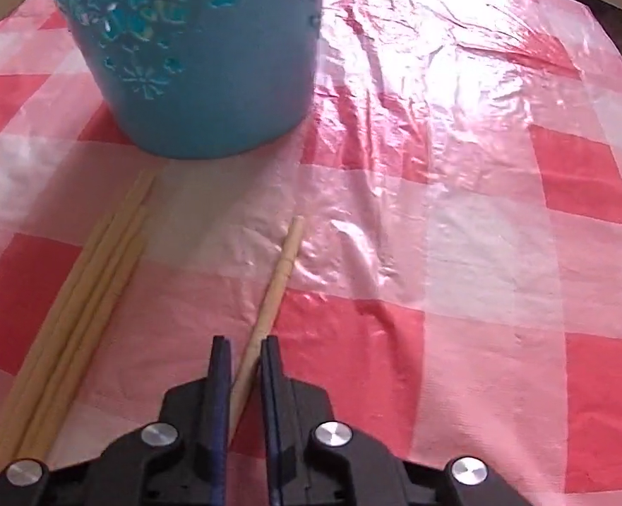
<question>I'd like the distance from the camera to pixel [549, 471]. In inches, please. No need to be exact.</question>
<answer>4</answer>
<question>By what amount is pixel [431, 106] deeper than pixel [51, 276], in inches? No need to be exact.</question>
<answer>2</answer>
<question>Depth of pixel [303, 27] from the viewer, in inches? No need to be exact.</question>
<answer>6</answer>
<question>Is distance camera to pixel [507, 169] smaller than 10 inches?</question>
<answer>yes</answer>
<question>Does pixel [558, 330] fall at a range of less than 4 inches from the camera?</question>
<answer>no</answer>
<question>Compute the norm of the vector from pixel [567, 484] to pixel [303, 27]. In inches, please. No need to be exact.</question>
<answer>7</answer>
